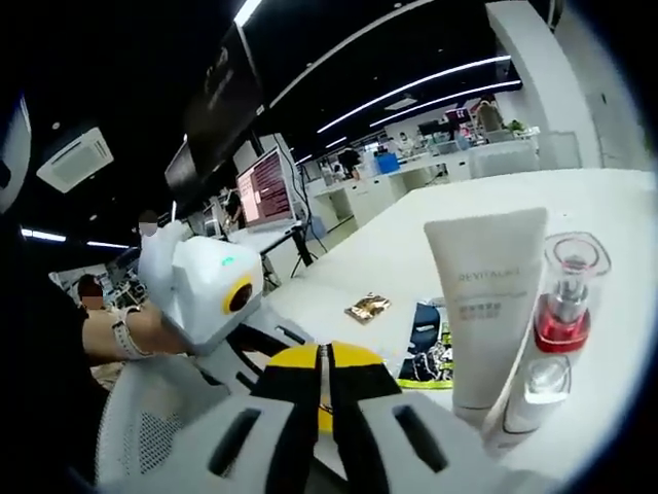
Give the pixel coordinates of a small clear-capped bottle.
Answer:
(537,386)

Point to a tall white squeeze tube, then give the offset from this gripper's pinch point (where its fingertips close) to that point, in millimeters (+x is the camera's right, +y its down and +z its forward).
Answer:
(488, 304), offset (66, -28, -48)

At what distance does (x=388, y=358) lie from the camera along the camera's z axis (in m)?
0.236

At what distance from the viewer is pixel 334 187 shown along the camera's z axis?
3.321 metres

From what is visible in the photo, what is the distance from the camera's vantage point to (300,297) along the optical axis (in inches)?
19.16

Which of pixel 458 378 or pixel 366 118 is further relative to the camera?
pixel 366 118

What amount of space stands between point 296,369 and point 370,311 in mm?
284

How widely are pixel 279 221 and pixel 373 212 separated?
2.374 meters

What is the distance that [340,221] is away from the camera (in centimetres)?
389.2

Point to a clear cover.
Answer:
[568, 298]

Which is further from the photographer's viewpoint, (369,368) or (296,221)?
(296,221)

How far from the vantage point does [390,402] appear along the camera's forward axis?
5.3cm

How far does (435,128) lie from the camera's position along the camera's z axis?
370.9 centimetres

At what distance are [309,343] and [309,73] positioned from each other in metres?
3.600

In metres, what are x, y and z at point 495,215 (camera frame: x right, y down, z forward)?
(0.069, -0.013, 0.068)

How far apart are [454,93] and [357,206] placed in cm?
387.1

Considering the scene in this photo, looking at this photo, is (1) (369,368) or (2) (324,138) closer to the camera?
(1) (369,368)

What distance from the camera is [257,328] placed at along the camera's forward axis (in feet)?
0.526

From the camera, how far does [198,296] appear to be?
0.103 meters

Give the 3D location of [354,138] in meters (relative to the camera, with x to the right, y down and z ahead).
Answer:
(0.685, -2.720, 4.934)
